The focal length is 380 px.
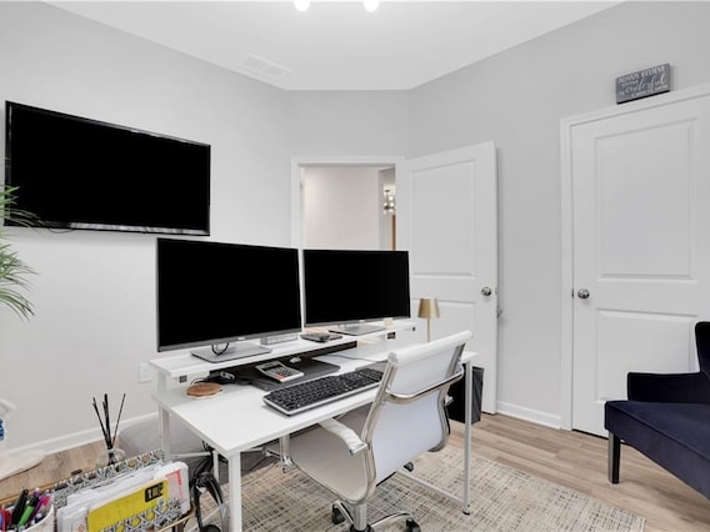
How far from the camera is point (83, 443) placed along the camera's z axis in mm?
2402

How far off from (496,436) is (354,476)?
166 centimetres

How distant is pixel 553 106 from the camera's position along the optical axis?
8.81 feet

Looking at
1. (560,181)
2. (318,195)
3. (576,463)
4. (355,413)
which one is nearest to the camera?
(355,413)

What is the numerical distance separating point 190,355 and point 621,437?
6.73 ft

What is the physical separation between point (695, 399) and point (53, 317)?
360 cm

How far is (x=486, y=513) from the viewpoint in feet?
5.75

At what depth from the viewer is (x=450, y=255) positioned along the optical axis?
3.11m

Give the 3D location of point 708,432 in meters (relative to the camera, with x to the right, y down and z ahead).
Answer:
(1.46, 0.69, 1.59)

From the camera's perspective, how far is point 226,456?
972 millimetres

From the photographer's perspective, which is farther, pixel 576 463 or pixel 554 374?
pixel 554 374

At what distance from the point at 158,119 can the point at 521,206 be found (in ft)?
9.02

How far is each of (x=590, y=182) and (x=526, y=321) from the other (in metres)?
1.04

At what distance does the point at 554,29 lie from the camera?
2.67 m

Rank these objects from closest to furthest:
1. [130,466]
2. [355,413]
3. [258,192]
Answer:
[130,466] < [355,413] < [258,192]

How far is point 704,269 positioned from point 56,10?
4.13m

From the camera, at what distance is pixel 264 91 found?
3.37 m

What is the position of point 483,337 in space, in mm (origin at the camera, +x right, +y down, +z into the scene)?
(975, 548, 2912)

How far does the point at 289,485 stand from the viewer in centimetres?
198

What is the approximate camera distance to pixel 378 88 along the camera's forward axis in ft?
11.3

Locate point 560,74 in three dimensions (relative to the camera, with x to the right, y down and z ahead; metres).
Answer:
(1.42, -1.33, 2.66)

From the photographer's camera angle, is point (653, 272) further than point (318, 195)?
No

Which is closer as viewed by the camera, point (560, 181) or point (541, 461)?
point (541, 461)
